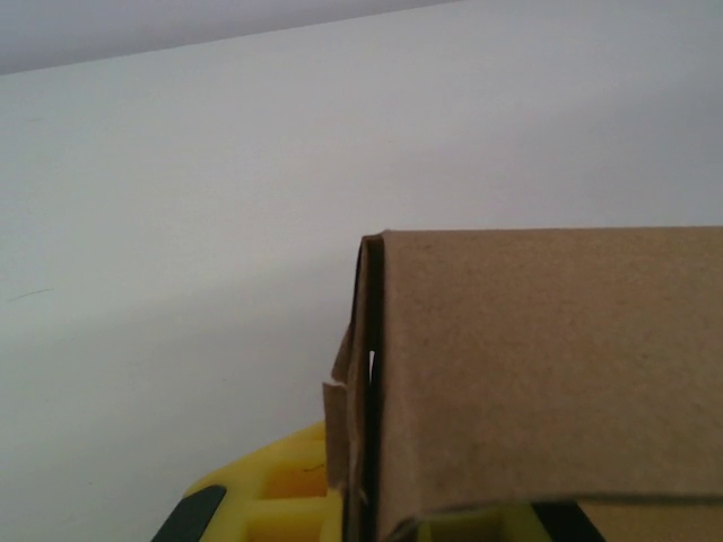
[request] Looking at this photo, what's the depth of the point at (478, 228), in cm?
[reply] 23.2 centimetres
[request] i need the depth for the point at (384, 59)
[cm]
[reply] 38.5 centimetres
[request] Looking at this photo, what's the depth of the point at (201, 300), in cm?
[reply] 19.7 centimetres
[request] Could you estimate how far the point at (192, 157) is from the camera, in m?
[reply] 0.277 metres
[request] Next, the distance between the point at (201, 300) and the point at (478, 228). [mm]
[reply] 142 millimetres
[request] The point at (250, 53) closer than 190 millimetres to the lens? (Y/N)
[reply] N
